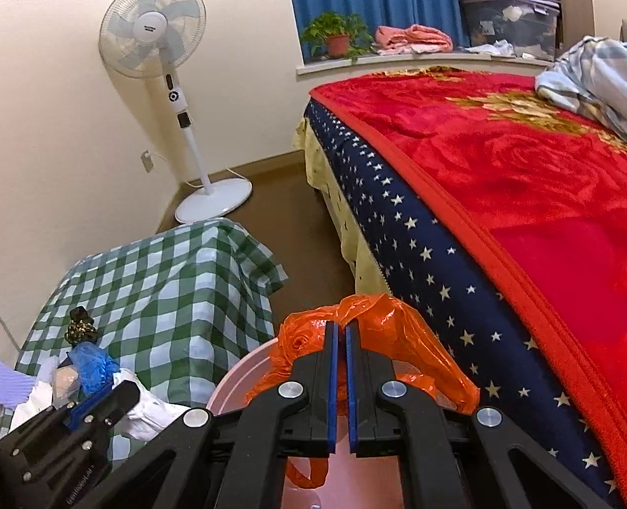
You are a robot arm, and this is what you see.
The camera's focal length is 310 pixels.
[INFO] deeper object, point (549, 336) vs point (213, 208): Point (213, 208)
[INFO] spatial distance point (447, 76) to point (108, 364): 1078 millimetres
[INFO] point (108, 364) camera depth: 304 millimetres
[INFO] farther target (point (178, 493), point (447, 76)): Point (447, 76)
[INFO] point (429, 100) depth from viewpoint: 513 millimetres
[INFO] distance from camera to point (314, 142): 755 millimetres
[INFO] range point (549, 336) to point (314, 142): 722 millimetres
